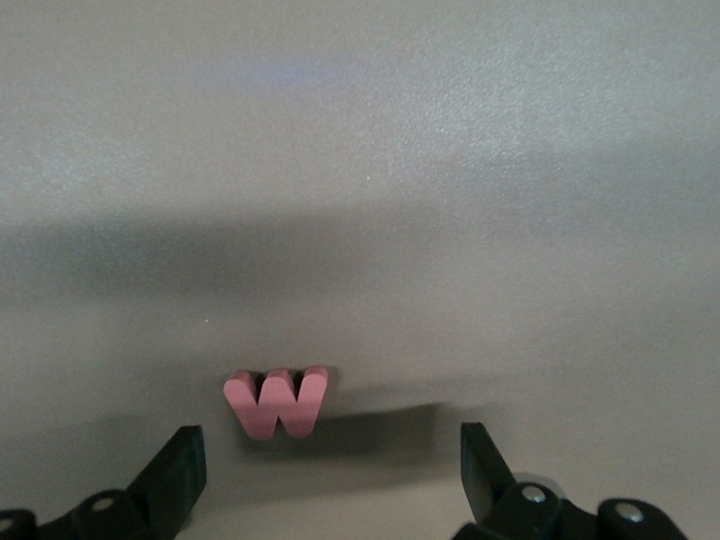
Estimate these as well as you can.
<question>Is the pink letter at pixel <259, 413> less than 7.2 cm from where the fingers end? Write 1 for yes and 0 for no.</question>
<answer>1</answer>
